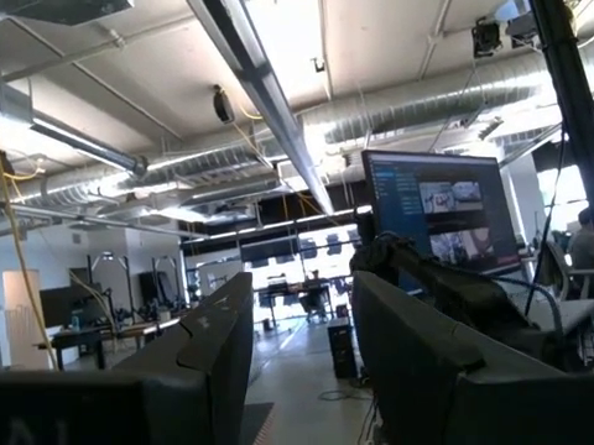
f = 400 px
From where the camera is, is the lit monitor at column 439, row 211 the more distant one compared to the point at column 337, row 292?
Nope
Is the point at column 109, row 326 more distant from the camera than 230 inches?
Nope
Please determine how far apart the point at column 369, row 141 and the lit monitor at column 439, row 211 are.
315.1 centimeters
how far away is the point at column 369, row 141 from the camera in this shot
421.0 centimeters
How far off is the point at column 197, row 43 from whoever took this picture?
291.9 centimeters
